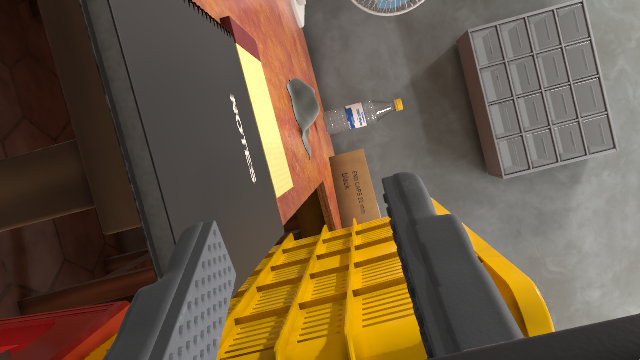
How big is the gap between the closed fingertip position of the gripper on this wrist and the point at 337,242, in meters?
0.672

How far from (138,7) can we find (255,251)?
0.142 meters

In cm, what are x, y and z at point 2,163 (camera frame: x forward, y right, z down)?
(34.2, -20.4, -1.1)

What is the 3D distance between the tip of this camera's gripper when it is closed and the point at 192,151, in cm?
9.4

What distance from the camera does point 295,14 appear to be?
131.3 cm

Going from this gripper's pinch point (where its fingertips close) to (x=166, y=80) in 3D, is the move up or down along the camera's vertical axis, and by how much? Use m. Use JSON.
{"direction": "up", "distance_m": 0.055}

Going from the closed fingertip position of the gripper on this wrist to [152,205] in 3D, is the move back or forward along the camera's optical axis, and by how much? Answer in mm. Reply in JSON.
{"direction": "forward", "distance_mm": 35}

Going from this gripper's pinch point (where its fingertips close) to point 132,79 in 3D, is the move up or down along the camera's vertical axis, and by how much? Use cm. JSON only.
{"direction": "up", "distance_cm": 4.9}

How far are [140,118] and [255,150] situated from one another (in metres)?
0.182

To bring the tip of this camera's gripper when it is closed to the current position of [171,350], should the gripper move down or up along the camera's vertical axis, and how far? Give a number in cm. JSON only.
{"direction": "down", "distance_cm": 2.0}

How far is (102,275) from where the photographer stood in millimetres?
1512

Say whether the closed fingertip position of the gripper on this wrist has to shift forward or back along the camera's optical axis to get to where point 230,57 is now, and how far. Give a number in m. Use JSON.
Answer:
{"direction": "forward", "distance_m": 0.206}

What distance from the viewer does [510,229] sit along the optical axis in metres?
1.560

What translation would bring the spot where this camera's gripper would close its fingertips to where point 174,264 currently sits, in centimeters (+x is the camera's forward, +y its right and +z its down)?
(-2.1, -3.3, 0.7)

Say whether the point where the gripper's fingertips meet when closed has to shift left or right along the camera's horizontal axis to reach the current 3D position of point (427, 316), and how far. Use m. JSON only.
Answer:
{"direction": "right", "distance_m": 0.023}

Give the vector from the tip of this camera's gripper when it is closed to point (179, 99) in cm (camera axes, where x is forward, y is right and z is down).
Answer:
(7.5, -5.7, -4.9)

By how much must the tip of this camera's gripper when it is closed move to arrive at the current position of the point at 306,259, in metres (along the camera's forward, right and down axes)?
(0.575, -0.014, 0.095)

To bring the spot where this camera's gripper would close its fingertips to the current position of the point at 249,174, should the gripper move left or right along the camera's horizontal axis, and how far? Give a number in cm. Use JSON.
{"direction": "left", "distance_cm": 3.9}

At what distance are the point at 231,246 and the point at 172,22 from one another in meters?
0.109

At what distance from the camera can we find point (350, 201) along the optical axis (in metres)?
1.170
